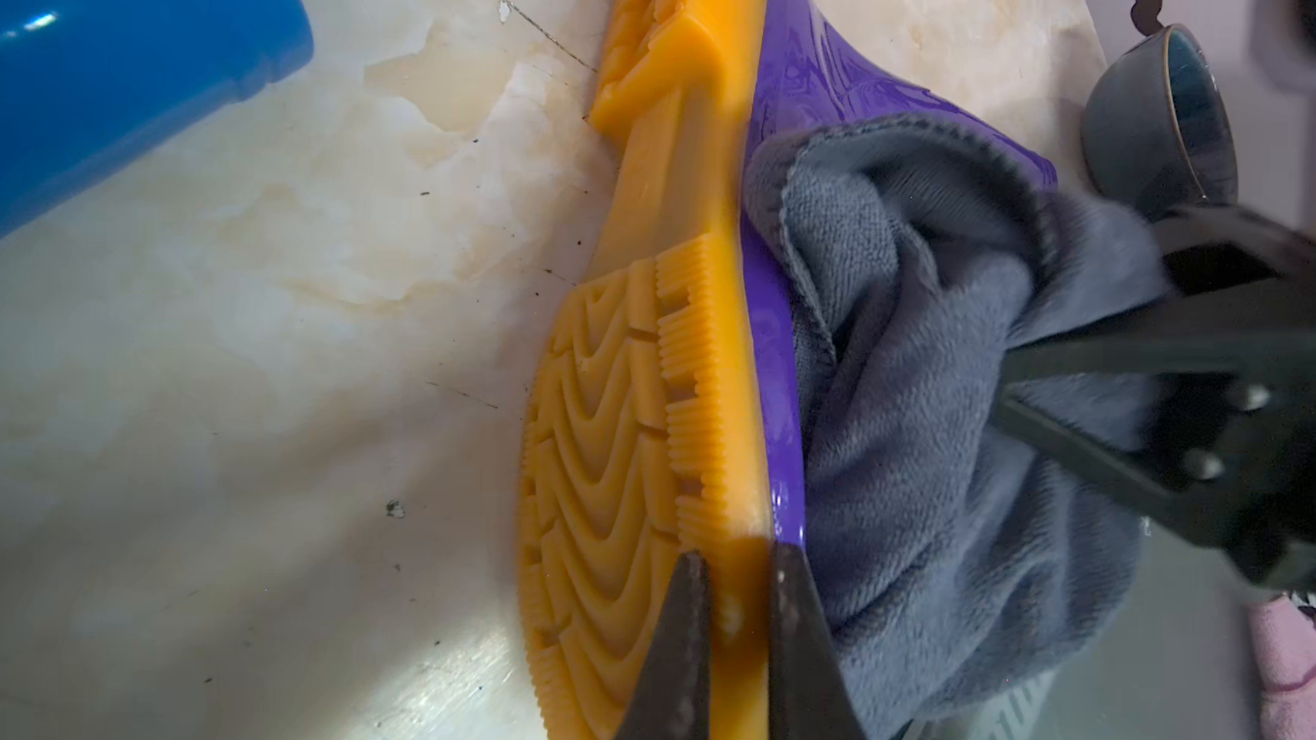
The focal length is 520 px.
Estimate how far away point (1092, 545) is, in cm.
14.3
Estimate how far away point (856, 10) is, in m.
0.276
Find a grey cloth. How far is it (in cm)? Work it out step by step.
Position in the image: (970, 554)
Opposite edges: (932, 120), (1034, 674)
Apparent size = sqrt((1034 - 932)^2 + (674 - 120)^2) = 563 px
Real size: about 13.8 cm
Depth = focal length * real size / apparent size = 520 * 13.8 / 563 = 12.7 cm
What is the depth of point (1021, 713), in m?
0.258
